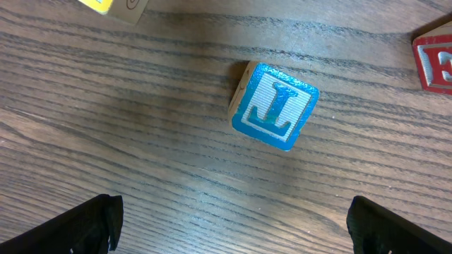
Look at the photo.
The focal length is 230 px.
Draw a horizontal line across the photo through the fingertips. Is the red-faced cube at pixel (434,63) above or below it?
above
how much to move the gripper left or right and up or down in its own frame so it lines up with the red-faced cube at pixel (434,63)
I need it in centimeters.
right: 10.1 cm, up: 5.2 cm
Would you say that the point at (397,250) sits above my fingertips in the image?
no
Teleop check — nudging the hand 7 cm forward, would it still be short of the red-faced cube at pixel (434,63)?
no
